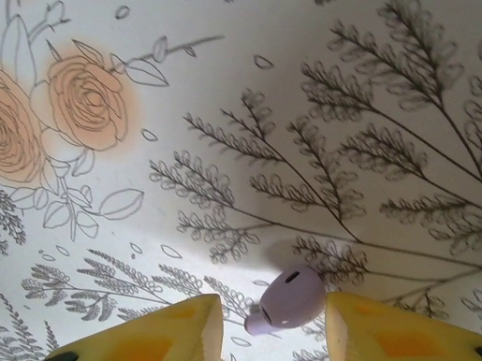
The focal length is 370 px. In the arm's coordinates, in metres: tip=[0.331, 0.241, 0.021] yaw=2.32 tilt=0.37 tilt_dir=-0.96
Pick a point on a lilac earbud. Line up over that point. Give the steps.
Lilac earbud: at (292, 300)
Going straight down, the gripper lands at: (274, 309)
Offset right in the image: about 0.005 m
Offset up in the image: about 0.002 m
Image right, in the arm's axes = (cos(yaw), sin(yaw)) = (cos(2.32), sin(2.32)) = (-0.681, 0.732)
Image up, in the arm's axes = (-sin(yaw), cos(yaw)) = (-0.732, -0.681)
Move = offset right * image right + offset up * image up = 0.005 * (-0.681, 0.732) + 0.002 * (-0.732, -0.681) = (-0.005, 0.002) m
Target = tip + move = (0.331, 0.241) + (-0.005, 0.002) = (0.326, 0.243) m
Length of the move = sqrt((-0.005)^2 + 0.002^2) = 0.005 m
Lined up before the move (within 0.02 m)? 0.005 < 0.02, so yes
